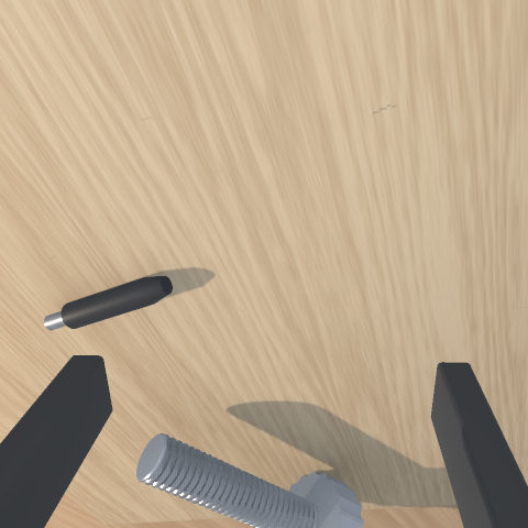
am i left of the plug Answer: No.
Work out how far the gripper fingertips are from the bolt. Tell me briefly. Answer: Distance from the fingertips to the bolt: 131 mm.
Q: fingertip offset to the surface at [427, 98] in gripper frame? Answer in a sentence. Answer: To bring the fingertips to the surface at [427, 98], the gripper must move 36 mm to the right, 55 mm up and 40 mm forward.
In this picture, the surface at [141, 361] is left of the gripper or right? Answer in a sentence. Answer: Aligning the TCP with the surface at [141, 361] requires a shift to the left.
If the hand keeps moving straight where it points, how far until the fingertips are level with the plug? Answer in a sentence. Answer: The fingertips would draw even with the plug after a forward move of 56 mm.
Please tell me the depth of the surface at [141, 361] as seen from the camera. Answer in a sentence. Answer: The camera depth at the surface at [141, 361] is 199 mm.
